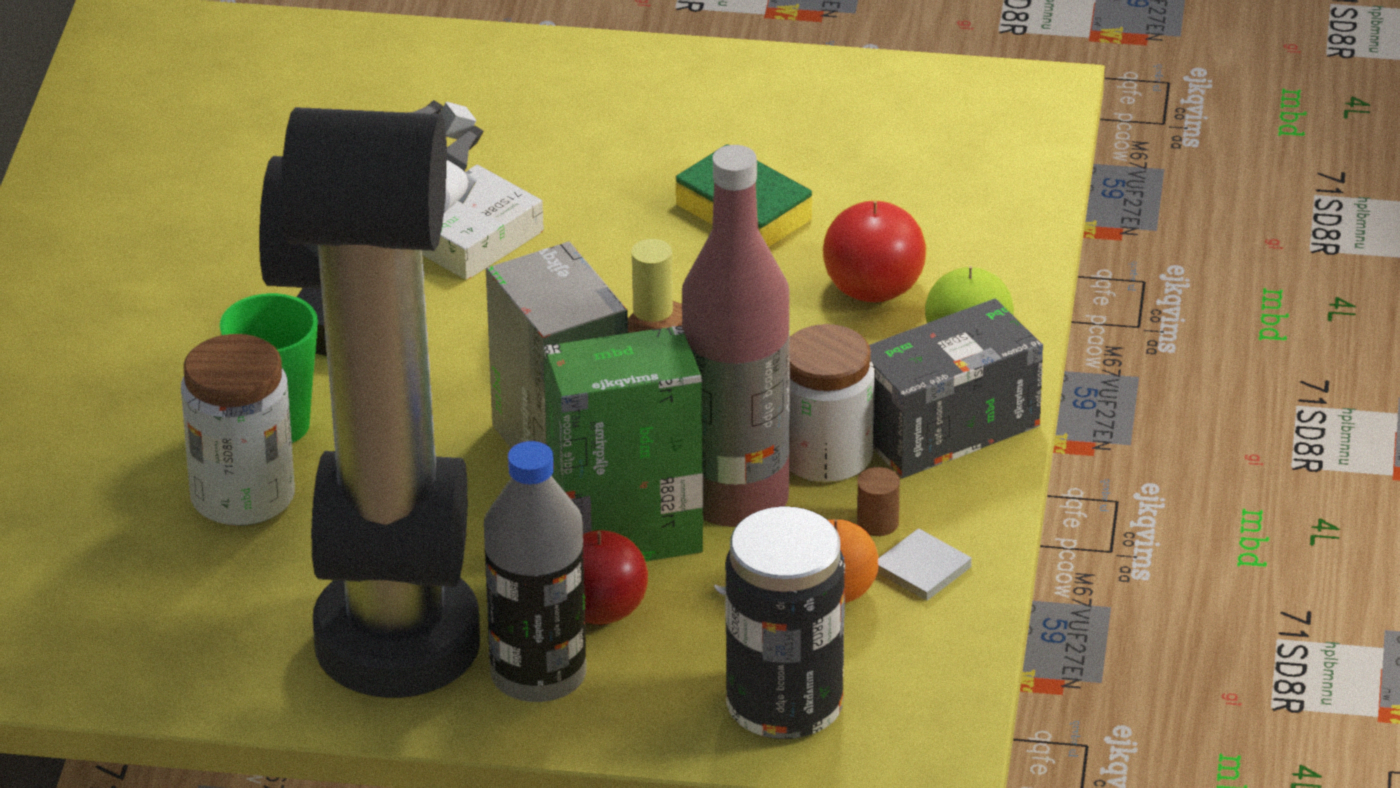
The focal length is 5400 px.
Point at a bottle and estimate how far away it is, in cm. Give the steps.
Position in the image: (535, 582)
Edge pixels: (486, 573), (583, 569)
Size in pixels = sqrt((583 - 486)^2 + (573 - 569)^2) = 97 px
True size ≈ 6.6 cm
Distance from the camera = focal length * true size / size in pixels = 5400 * 6.6 / 97 = 367.4 cm
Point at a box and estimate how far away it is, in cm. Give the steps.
Position in the image: (629, 437)
Edge pixels: (620, 335), (628, 538)
Size in pixels = sqrt((628 - 620)^2 + (538 - 335)^2) = 203 px
True size ≈ 15.0 cm
Distance from the camera = focal length * true size / size in pixels = 5400 * 15.0 / 203 = 399.0 cm
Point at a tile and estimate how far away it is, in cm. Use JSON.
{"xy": [923, 564], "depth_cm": 384.1}
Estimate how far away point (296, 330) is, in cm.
396.0
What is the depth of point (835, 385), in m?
3.87
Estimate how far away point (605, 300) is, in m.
3.86
